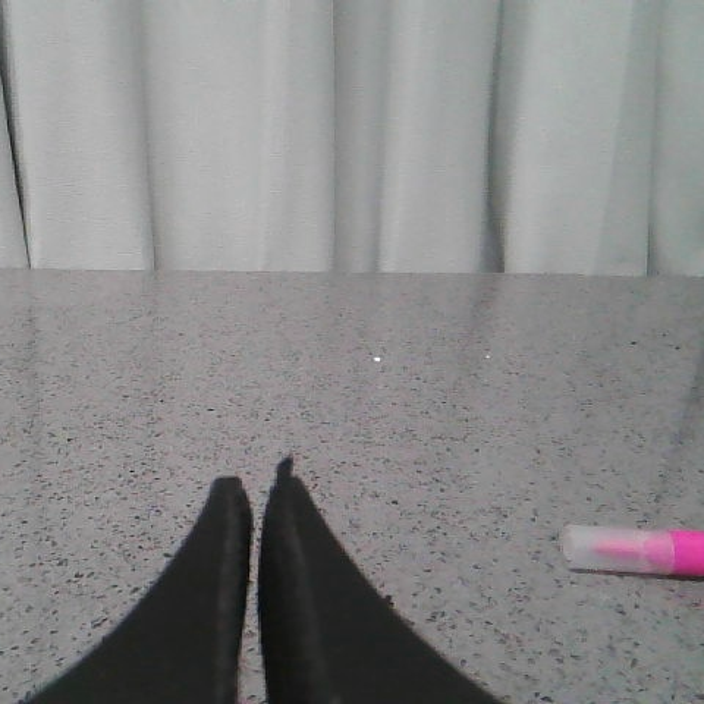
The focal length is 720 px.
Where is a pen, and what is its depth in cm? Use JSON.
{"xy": [647, 552], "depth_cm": 26.1}
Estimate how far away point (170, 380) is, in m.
0.42
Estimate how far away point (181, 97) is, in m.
0.61
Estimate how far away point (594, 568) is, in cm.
26.8
